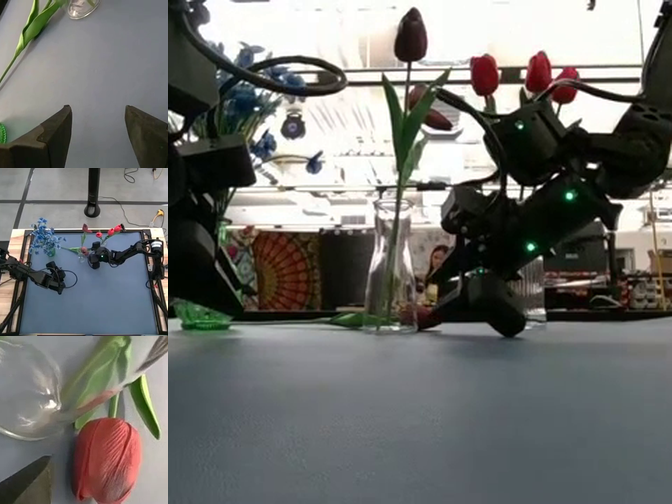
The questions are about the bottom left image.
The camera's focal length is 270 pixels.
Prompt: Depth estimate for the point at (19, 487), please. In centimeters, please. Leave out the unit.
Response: 7.7

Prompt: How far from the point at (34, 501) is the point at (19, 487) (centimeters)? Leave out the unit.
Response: 0.8

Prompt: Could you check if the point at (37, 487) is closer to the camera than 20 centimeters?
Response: yes

